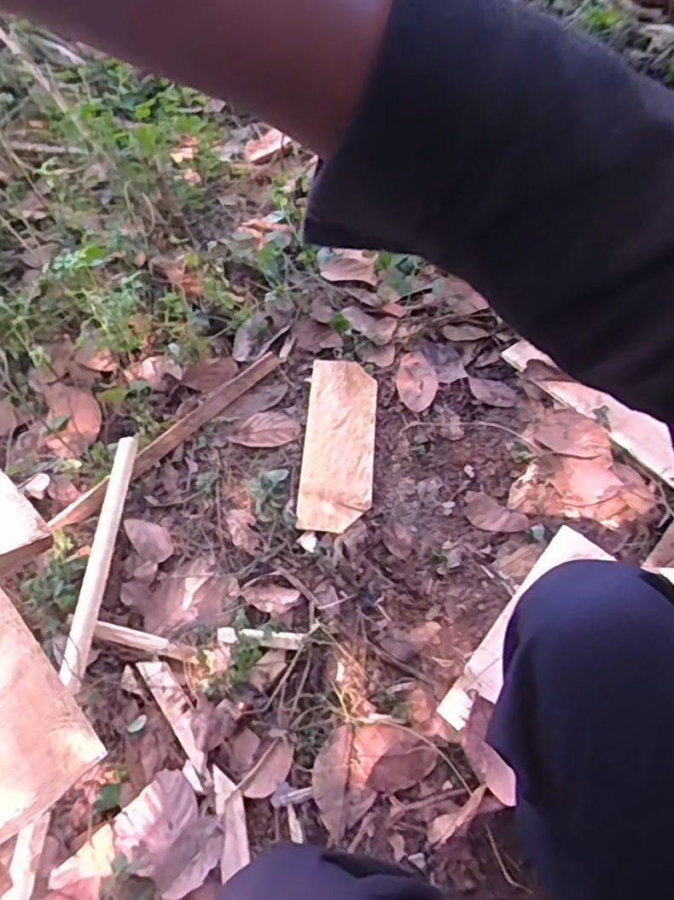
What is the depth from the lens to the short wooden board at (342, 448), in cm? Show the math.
Edges: (351, 361), (332, 533)
True span parallel to the image plane ≈ 27.6 cm
Span in pixels = sqrt((351 - 332)^2 + (533 - 361)^2) = 173 px
Focal length ≈ 600 px
Distance = focal length * true span / span in pixels = 600 * 27.6 / 173 = 95.7 cm
